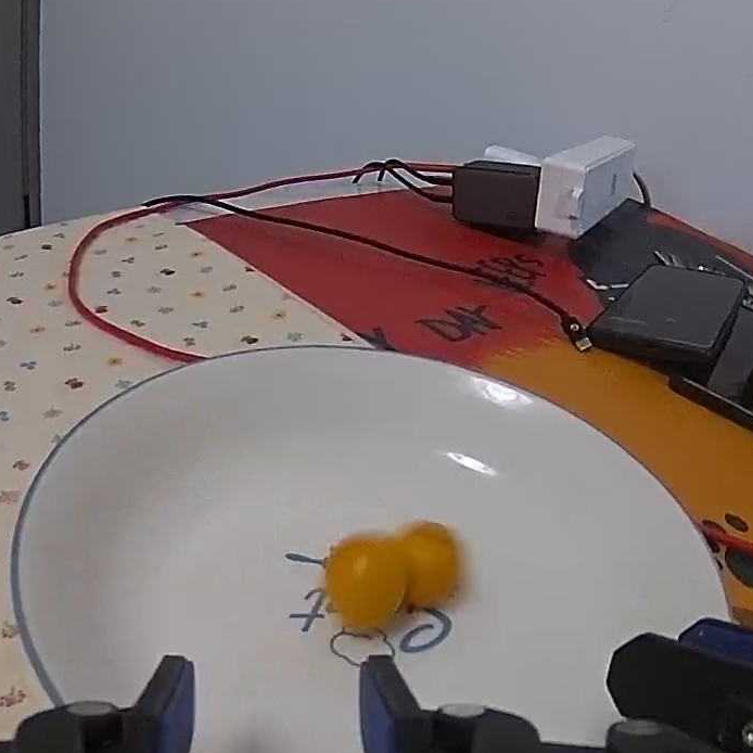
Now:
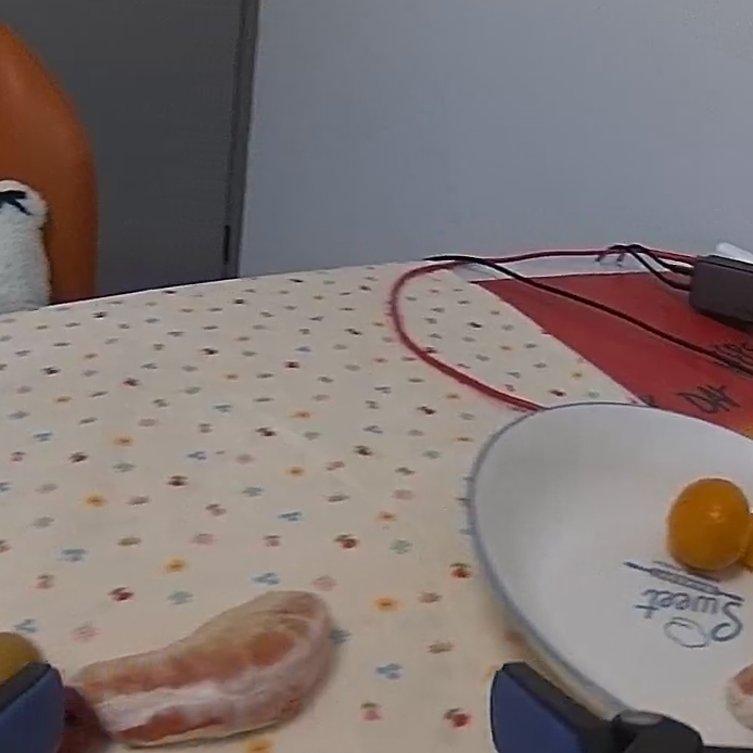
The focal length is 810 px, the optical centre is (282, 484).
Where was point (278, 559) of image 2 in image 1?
out of view
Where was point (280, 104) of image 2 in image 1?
[65, 65]
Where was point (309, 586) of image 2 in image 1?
out of view
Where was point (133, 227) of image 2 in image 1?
out of view
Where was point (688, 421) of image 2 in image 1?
[384, 358]
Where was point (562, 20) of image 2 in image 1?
out of view
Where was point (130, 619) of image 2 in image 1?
out of view
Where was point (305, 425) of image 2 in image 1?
out of view
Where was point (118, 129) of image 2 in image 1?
out of view
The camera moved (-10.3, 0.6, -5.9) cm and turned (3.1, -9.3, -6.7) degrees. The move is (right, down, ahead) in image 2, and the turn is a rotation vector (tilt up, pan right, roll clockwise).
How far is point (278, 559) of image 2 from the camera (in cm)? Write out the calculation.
Match in image 1: out of view, so can't triangulate
Depth ≈ 30.5 cm
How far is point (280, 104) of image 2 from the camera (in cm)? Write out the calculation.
Match in image 1: (65, 65)
Lens distortion: too large to triangulate
Depth ≈ 168.7 cm
